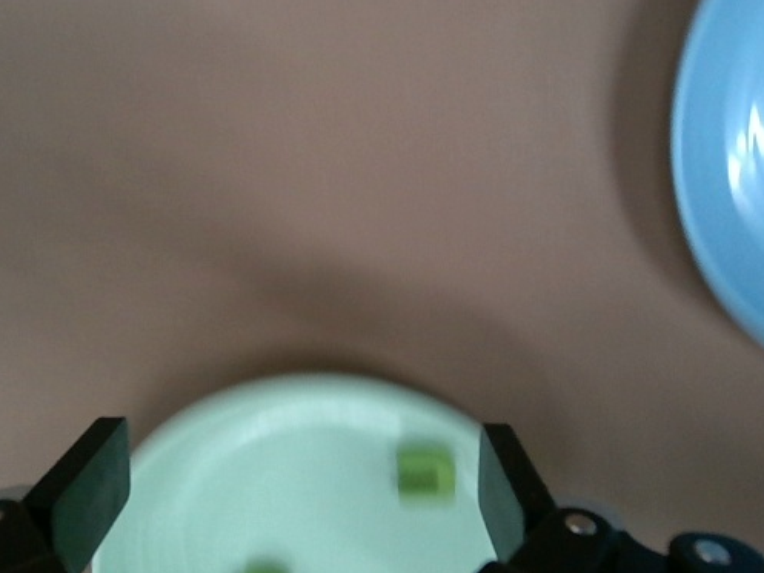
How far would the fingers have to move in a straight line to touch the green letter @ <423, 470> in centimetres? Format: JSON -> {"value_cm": 9.8}
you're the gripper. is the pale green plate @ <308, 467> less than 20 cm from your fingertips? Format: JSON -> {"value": true}
